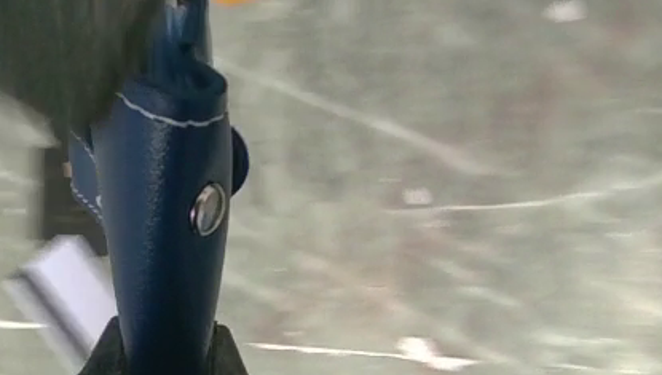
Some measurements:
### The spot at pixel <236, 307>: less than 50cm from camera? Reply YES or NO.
YES

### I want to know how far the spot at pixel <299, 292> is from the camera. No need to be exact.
37cm

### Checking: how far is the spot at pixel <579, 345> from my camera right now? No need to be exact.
36cm

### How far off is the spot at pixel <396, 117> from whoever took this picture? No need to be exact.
36cm

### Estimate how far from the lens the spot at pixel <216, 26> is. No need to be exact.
36cm

